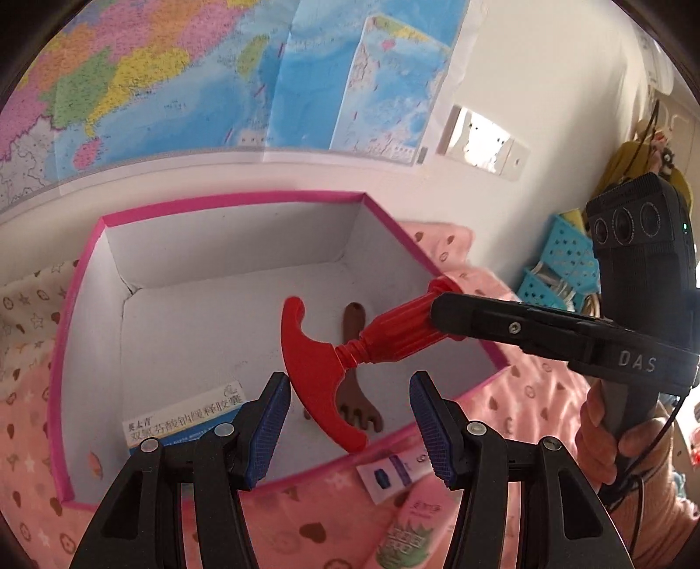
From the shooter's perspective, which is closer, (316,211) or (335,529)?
(335,529)

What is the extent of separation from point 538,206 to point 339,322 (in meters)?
0.649

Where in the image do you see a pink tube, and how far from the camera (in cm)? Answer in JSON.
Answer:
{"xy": [407, 534], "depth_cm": 13.9}

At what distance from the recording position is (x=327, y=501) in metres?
0.169

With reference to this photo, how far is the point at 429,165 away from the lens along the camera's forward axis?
350mm

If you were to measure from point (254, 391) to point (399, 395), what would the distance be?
0.442 feet

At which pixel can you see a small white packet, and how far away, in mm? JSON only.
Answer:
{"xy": [390, 475], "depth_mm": 186}

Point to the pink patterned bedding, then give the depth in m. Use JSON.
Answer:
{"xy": [306, 525], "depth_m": 0.151}

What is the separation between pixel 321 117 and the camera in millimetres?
240

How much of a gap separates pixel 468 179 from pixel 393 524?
490 millimetres

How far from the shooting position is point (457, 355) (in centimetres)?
21.5

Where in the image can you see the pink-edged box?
(83, 279)

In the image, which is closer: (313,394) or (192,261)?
(313,394)

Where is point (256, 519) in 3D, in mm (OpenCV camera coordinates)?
(-70, 156, 144)

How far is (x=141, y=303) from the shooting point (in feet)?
0.758

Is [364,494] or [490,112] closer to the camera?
[364,494]

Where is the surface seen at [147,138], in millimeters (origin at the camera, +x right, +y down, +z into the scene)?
(-197, -163, 166)

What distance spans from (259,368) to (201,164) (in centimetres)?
21.5

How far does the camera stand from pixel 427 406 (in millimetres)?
91

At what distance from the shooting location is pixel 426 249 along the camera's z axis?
0.438 metres

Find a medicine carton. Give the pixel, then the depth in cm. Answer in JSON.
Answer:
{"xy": [188, 416], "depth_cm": 18.0}

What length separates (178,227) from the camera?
218 millimetres

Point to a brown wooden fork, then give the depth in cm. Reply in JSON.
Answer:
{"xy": [353, 397], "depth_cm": 23.3}
